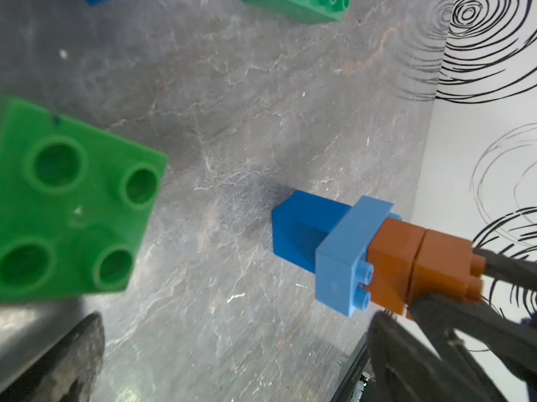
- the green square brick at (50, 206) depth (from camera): 0.05 m
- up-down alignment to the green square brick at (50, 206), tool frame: up: 0.06 m
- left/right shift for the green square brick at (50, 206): left: 0.03 m
